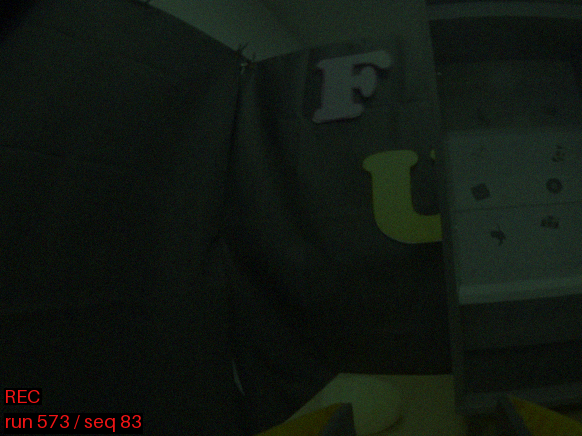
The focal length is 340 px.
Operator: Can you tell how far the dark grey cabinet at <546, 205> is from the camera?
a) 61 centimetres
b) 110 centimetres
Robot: a
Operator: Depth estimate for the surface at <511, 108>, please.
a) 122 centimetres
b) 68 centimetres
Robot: b
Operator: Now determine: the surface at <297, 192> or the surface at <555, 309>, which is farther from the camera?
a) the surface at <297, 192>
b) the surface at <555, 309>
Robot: a
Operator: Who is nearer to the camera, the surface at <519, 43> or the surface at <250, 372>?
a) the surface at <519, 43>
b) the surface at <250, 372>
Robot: a
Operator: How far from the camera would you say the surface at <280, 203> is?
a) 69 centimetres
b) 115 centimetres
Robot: b
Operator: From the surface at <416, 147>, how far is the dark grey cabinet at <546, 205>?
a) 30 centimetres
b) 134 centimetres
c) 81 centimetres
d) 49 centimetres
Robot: d
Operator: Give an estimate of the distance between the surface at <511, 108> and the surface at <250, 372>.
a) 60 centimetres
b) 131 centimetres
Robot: b
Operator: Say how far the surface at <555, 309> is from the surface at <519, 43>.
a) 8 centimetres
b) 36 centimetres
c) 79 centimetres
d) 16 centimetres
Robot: c
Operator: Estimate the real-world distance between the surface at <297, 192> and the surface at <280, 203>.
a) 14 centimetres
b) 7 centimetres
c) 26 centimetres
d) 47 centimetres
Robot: b
